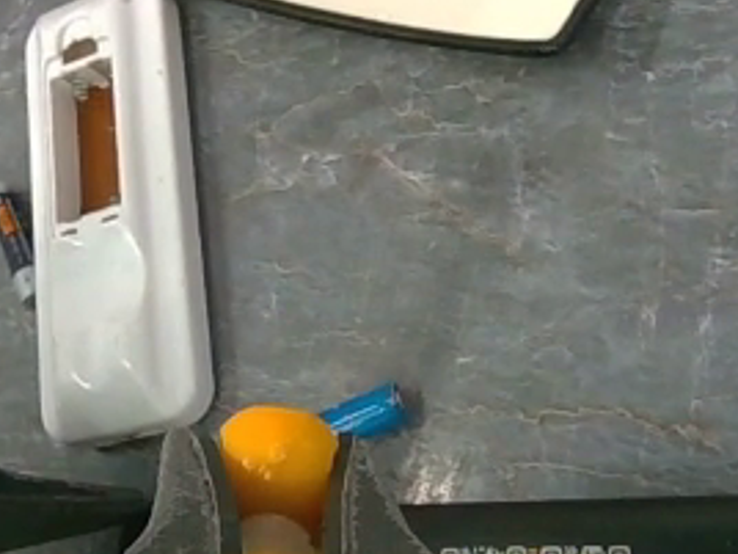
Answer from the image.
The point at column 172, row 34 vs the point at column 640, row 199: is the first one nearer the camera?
No.
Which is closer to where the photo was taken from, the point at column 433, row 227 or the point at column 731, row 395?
The point at column 731, row 395.
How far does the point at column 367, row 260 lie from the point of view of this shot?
27.5 centimeters.
